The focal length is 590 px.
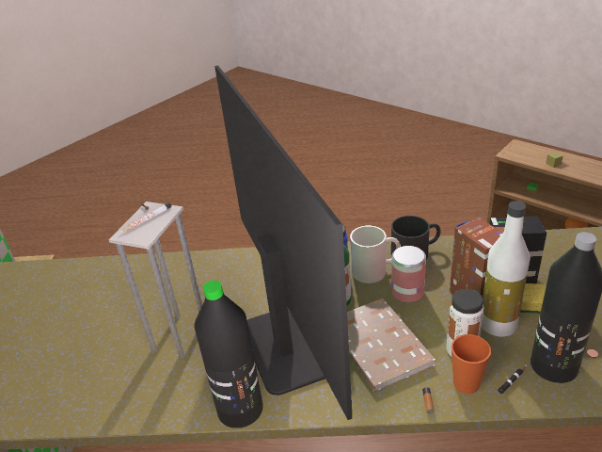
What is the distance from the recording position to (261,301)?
1.358 meters

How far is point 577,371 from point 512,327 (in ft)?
0.482

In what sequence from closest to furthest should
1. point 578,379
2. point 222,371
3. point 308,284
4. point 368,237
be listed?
point 308,284, point 222,371, point 578,379, point 368,237

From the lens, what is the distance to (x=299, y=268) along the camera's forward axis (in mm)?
951

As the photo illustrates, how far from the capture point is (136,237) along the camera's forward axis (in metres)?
1.075

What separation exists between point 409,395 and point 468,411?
11.0 centimetres

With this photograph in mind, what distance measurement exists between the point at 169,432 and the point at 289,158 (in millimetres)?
586

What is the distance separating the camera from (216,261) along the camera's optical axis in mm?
1494

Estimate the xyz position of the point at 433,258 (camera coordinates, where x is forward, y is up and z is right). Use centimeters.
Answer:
(143.3, -7.9, 32.3)

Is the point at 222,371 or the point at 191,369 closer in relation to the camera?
the point at 222,371

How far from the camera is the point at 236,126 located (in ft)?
3.707

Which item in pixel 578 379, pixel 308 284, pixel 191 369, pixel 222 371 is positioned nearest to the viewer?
pixel 308 284

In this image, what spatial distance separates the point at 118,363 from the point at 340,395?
0.550m

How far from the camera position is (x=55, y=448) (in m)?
1.991

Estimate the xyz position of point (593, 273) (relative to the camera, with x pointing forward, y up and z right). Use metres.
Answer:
(0.969, -0.078, 0.482)

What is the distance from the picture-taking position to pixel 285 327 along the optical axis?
3.811ft

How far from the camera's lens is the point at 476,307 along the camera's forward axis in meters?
1.087

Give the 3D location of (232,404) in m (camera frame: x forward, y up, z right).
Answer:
(1.046, -0.318, -0.121)

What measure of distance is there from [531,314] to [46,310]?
3.636 feet

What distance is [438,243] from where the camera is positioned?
1.478 meters

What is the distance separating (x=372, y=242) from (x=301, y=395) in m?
0.428

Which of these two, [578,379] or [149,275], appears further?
[149,275]
